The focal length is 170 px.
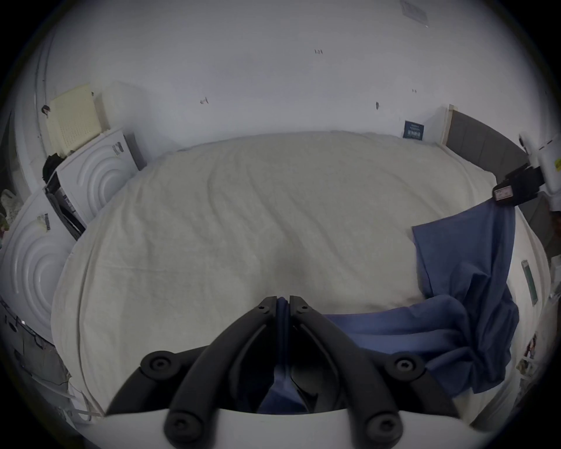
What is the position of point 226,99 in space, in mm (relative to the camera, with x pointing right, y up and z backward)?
(-294, 683, -709)

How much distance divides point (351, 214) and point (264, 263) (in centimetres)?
18.6

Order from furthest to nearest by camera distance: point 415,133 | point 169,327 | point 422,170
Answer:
point 415,133 > point 422,170 > point 169,327

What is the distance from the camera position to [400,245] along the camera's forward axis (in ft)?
0.783

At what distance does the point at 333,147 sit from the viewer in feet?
1.864

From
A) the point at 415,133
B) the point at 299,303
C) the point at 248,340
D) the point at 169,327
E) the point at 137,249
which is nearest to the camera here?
the point at 248,340

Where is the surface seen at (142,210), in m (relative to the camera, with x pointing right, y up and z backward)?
(-0.419, 0.045, -0.389)

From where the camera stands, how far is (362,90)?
64.1 centimetres

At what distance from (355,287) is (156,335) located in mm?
300

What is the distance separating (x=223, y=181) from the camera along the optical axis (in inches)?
16.96

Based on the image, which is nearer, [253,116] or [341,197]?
[341,197]

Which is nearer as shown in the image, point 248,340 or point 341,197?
point 248,340

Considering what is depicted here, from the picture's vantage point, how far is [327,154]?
51.6 centimetres

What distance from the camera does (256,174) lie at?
0.439m

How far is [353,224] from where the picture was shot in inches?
11.10

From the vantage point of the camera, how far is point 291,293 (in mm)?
209

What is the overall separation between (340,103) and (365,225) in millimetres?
813

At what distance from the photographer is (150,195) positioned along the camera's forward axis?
0.442 metres

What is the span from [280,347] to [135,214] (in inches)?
21.34

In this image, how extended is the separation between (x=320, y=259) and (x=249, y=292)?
0.113 meters

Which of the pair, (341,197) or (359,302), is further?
(341,197)

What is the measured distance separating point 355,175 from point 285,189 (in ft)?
0.642

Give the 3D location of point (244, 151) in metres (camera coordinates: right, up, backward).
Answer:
(-0.141, 0.289, -0.603)
